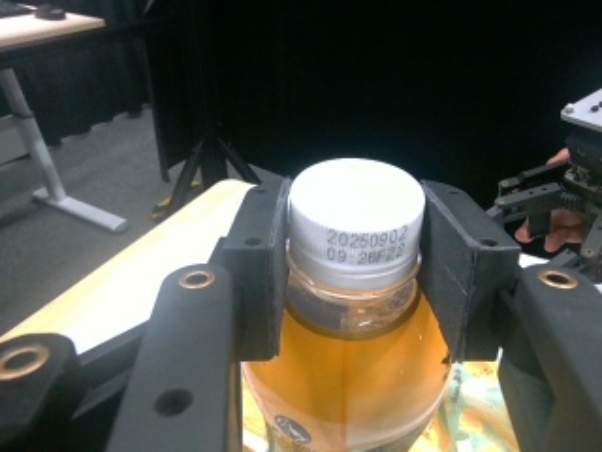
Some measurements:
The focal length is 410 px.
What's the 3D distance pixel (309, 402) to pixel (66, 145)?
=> 2567 millimetres.
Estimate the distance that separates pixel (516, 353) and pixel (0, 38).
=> 1354 millimetres.
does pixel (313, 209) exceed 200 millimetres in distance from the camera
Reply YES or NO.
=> NO.
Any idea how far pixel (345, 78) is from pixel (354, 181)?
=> 1230 millimetres.
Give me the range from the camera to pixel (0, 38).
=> 1059 millimetres.
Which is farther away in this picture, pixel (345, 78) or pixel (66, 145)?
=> Pixel (66, 145).
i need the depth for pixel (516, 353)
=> 70 millimetres.
